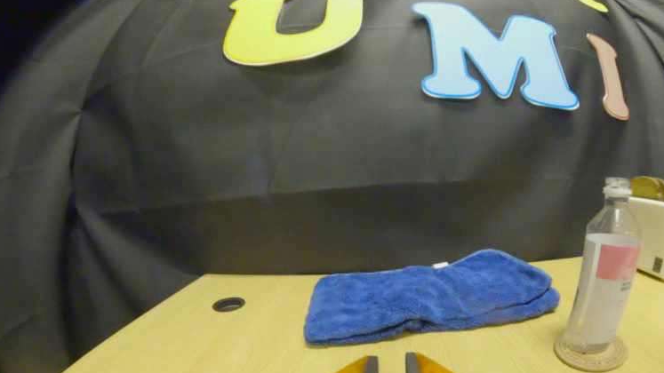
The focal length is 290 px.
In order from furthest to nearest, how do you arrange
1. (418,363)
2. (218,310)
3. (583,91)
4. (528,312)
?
(583,91)
(218,310)
(528,312)
(418,363)

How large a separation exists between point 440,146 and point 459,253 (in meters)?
0.229

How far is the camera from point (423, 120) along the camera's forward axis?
490 mm

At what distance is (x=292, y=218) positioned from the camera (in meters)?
0.509

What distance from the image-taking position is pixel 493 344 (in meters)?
0.216

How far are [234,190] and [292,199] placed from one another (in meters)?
0.117

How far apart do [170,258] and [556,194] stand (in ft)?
2.740

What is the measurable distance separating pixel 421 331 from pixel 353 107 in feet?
1.407

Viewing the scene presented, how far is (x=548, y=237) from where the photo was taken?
1.465ft

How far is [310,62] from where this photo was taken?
0.517 m

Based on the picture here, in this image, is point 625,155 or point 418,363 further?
point 625,155

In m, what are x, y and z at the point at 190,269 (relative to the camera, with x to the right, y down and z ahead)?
(-0.313, 0.182, 0.535)

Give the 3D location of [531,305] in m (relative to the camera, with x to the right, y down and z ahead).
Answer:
(0.236, 0.156, 0.250)

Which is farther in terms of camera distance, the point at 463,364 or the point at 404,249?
the point at 404,249

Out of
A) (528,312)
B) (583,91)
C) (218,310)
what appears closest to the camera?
(528,312)

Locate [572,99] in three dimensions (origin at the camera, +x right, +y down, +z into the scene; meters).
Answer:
(0.504, -0.257, 0.439)

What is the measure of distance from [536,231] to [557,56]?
48.5 cm

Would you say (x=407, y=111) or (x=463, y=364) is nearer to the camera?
(x=463, y=364)

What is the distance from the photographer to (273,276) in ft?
1.727

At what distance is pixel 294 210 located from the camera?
0.508 m

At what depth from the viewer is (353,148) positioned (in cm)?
50.1

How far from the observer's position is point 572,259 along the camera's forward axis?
43.1 cm

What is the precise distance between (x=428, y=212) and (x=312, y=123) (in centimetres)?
28.0
